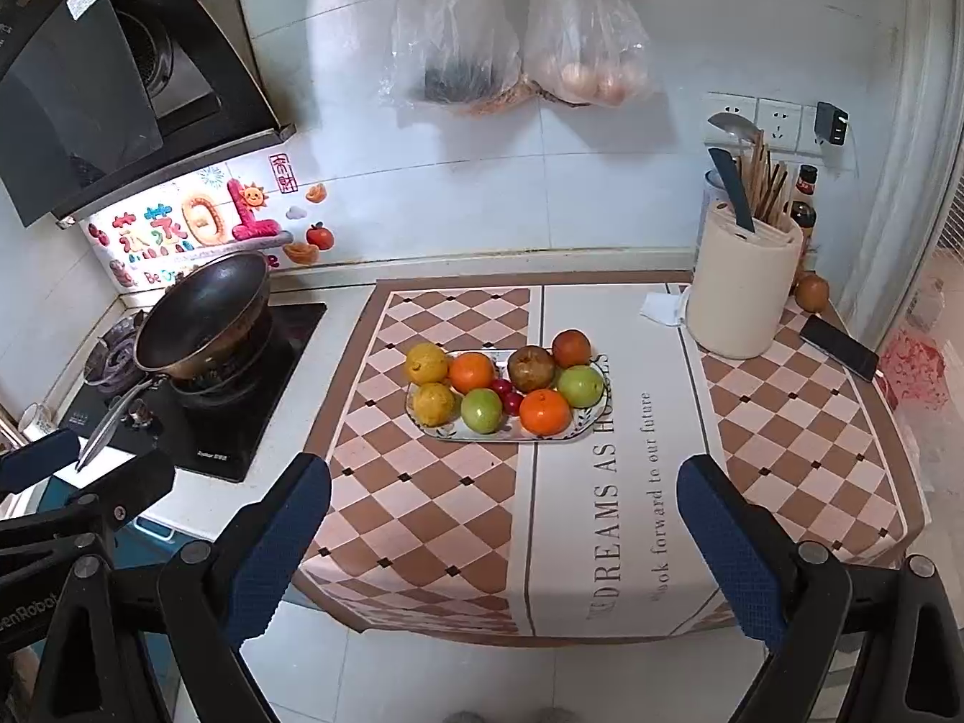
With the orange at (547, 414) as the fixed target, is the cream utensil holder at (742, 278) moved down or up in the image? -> down
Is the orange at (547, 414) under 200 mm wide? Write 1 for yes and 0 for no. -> 1
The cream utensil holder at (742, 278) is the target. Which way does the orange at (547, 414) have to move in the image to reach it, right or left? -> right
